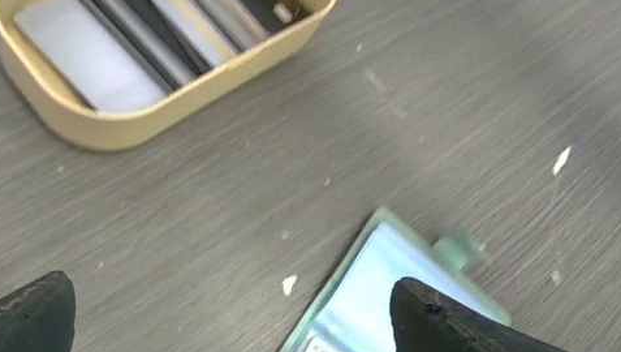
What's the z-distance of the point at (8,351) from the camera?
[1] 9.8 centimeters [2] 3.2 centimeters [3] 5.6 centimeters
1

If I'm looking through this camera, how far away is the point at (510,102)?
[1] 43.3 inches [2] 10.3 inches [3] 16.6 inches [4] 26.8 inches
3

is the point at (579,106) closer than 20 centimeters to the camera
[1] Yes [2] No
2

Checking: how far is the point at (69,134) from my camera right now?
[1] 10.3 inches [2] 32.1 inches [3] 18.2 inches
1

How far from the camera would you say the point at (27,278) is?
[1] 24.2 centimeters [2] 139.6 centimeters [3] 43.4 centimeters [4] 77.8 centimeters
1

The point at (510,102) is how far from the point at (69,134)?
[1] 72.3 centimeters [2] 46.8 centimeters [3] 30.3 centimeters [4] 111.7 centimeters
3

